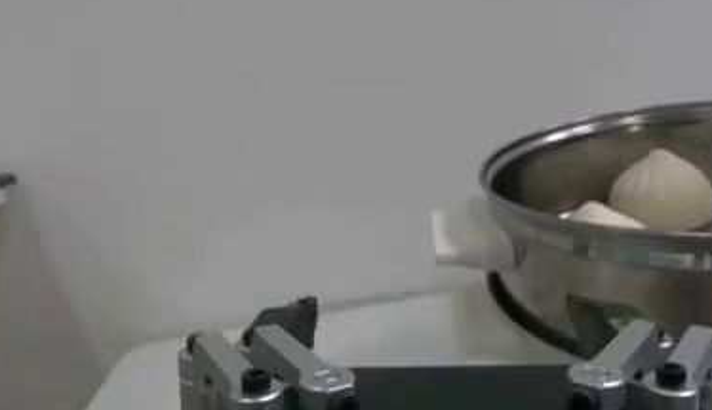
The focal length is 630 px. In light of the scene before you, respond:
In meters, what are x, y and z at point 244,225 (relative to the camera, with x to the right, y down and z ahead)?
(-0.125, 0.022, 0.731)

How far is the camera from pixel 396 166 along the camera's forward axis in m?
0.71

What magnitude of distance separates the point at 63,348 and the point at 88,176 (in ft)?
0.70

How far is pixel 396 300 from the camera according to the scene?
745 millimetres

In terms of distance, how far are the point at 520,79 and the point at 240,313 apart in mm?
423

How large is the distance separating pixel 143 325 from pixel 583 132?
0.55 metres

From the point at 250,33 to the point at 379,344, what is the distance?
1.159 feet

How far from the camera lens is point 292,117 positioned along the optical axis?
0.69m

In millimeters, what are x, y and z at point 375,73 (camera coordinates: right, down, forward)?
(23, -144, 677)

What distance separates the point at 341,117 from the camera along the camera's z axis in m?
0.69

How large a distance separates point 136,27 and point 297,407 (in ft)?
1.94

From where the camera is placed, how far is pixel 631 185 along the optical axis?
0.45m

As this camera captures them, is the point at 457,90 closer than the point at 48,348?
Yes

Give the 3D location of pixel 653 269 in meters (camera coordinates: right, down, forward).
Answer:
(0.132, 0.029, 0.268)

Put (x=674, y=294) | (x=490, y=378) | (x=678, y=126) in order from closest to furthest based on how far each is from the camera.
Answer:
1. (x=490, y=378)
2. (x=674, y=294)
3. (x=678, y=126)

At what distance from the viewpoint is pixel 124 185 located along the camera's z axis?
71.8 cm

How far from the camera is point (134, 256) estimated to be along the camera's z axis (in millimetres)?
742

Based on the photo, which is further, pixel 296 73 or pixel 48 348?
pixel 48 348

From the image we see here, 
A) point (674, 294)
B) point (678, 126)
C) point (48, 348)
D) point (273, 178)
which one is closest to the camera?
point (674, 294)

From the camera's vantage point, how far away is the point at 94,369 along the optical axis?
78.4 cm

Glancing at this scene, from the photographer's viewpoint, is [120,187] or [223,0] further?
[120,187]

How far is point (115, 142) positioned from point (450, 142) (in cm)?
36.9

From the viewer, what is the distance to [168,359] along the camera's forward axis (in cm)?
71.1
